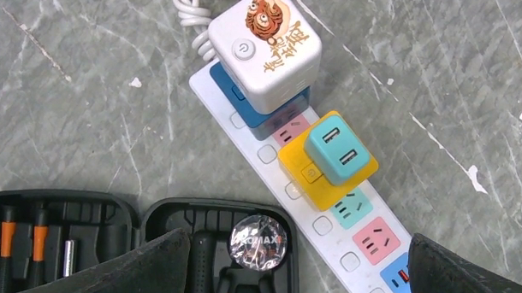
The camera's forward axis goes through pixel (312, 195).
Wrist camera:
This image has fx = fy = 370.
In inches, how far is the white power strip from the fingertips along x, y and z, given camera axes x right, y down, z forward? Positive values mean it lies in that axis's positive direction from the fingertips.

(2.5, 0.9, 7.6)

